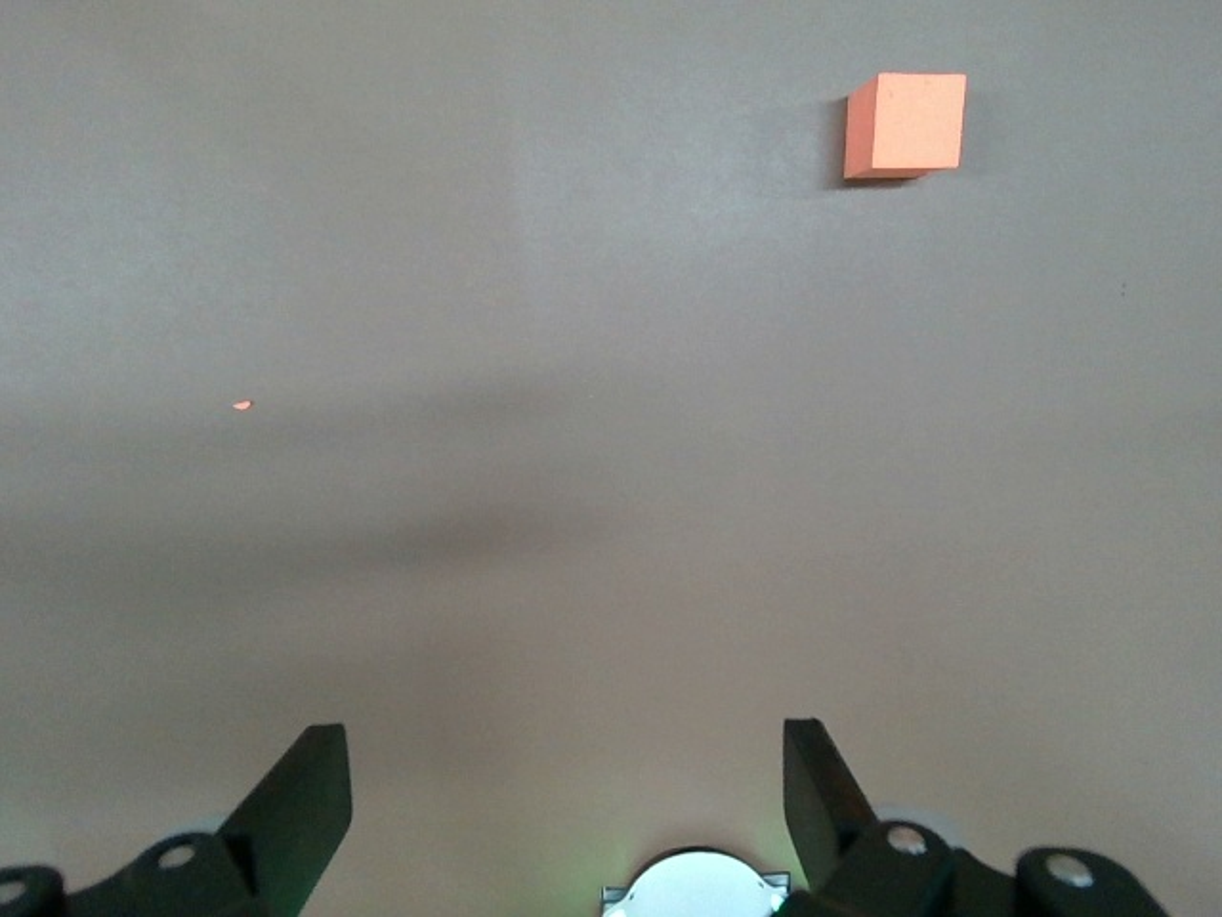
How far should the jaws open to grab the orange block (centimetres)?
roughly 7.6 centimetres
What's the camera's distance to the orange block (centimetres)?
roughly 49.7 centimetres
